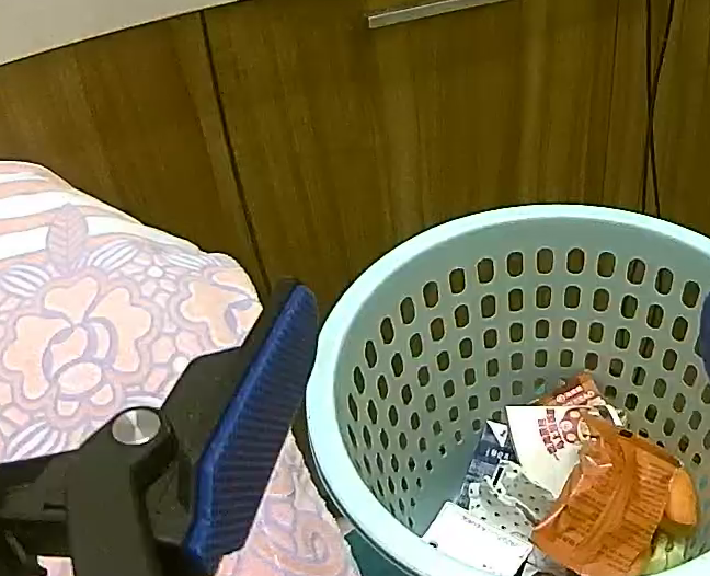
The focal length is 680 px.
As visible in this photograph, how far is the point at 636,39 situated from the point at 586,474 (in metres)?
0.437

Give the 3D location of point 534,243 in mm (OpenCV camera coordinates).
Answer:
(117, -28, 431)

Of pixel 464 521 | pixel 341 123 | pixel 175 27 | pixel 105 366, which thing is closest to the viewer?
pixel 105 366

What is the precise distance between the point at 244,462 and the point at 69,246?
0.315m

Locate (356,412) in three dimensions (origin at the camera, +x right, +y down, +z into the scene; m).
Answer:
(-0.001, 0.071, 0.380)

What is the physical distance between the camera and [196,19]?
0.469m

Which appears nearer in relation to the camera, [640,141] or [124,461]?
[124,461]

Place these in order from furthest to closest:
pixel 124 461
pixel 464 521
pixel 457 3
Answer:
pixel 457 3 → pixel 464 521 → pixel 124 461

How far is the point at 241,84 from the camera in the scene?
1.699 ft

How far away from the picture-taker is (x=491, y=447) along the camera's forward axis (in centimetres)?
49.1

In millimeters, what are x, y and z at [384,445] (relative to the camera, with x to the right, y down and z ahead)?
(15, 100, 422)

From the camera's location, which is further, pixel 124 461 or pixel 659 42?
pixel 659 42

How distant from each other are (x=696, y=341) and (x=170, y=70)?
0.427 meters

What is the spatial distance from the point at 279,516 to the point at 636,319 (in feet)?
0.969

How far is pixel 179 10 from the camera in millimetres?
446

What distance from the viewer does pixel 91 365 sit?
0.303 meters

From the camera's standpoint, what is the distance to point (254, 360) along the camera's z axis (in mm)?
99

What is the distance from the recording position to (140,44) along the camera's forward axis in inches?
18.37

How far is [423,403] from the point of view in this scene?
1.537 feet

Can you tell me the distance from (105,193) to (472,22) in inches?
13.75

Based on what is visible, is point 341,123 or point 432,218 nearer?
point 341,123

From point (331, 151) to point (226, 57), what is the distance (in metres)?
0.133

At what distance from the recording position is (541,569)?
406 millimetres
